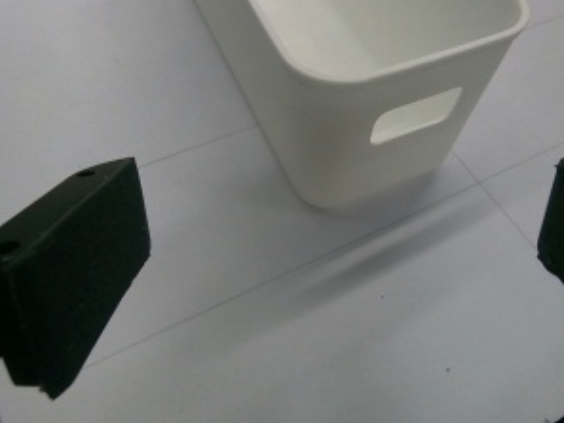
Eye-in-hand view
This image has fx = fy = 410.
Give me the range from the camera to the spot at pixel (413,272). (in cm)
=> 19.5
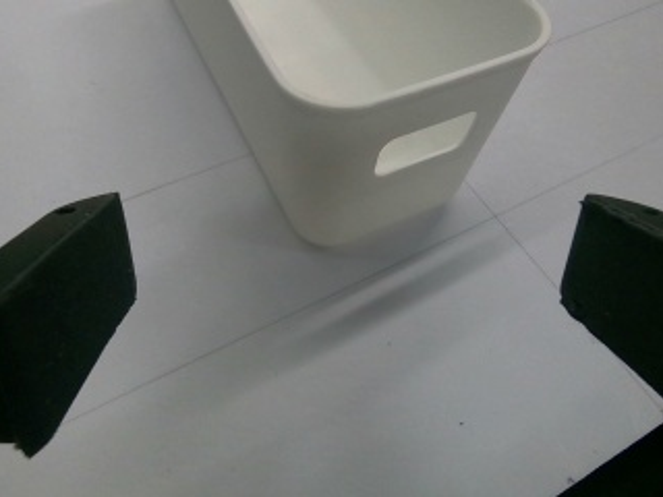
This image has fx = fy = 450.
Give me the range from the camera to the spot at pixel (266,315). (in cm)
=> 19.5
